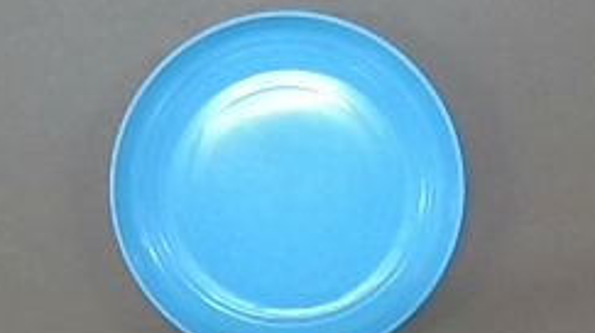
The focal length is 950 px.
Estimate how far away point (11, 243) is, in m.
0.55
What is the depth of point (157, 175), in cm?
53.9
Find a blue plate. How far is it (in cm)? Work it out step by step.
Position in the image: (285, 184)
Opposite edges: (111, 188), (464, 188)
Size in the image = 464 - 111 = 353 px
Real size ≈ 19.7 cm
Distance from the camera = focal length · real size / size in the image = 950 · 19.7 / 353 = 53.0 cm
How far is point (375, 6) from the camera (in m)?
0.54
